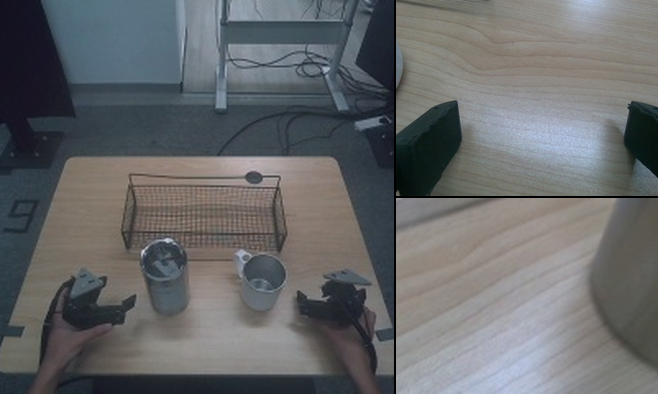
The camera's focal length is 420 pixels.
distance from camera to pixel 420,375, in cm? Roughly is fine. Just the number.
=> 15
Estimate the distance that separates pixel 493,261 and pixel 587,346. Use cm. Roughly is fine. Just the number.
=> 6
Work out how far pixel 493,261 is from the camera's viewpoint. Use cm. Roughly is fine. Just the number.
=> 19
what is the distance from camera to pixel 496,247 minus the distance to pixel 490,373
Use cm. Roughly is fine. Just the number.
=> 4
